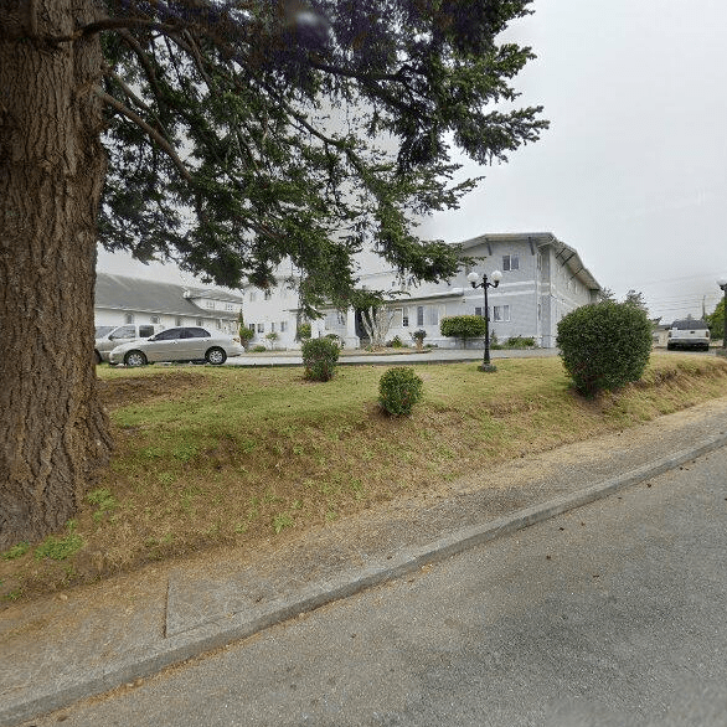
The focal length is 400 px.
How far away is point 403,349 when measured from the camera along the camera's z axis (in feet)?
84.3

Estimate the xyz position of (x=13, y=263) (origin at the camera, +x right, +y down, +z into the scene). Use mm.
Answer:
(-3041, -870, 3491)

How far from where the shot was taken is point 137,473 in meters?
4.26

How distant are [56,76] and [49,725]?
16.1 ft

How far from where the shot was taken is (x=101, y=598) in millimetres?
3067

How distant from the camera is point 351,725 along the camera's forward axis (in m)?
2.02

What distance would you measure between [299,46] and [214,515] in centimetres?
565

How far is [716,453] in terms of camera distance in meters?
6.36

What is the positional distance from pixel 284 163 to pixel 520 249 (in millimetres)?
22765

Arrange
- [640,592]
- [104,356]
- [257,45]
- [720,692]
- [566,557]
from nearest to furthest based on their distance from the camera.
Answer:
[720,692] → [640,592] → [566,557] → [257,45] → [104,356]

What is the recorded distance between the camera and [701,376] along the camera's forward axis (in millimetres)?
11807

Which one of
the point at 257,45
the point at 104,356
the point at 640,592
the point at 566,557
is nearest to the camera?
the point at 640,592

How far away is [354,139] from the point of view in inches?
242

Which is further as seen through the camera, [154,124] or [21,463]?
[154,124]

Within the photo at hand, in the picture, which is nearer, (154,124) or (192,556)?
(192,556)

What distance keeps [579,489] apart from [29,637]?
5208 mm

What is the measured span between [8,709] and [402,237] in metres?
5.10

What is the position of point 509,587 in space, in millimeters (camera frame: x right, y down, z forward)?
(1117, 1711, 3099)

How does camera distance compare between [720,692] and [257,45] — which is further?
[257,45]

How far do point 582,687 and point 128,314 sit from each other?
3976cm

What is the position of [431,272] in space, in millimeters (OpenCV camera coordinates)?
(904, -1223, 5321)

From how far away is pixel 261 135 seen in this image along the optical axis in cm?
620

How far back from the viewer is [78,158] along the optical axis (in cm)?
382
